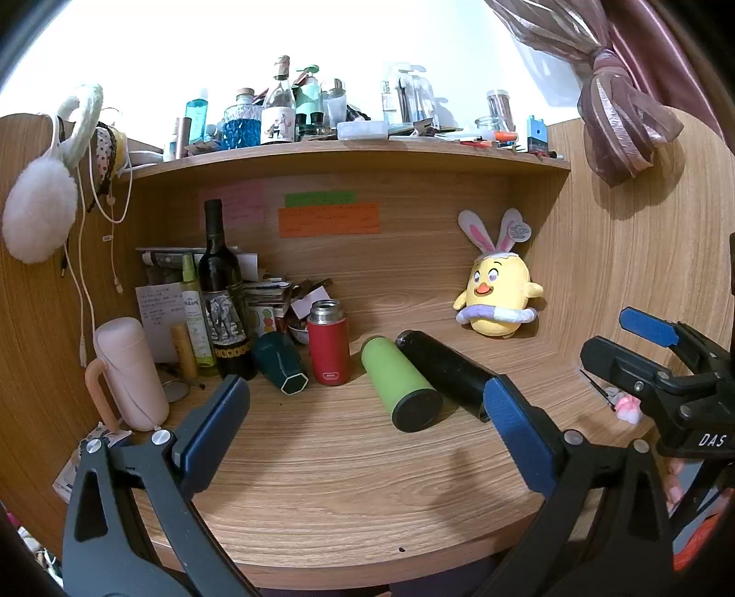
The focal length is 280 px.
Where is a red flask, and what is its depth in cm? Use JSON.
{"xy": [327, 322], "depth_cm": 39.7}
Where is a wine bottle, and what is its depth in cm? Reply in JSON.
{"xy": [220, 280], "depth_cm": 37.6}
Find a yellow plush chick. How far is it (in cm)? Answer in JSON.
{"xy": [494, 301], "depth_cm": 51.0}
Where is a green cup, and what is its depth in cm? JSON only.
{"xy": [412, 402], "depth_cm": 30.5}
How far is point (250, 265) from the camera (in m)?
0.448
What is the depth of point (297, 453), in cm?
28.8
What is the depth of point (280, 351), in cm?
40.7
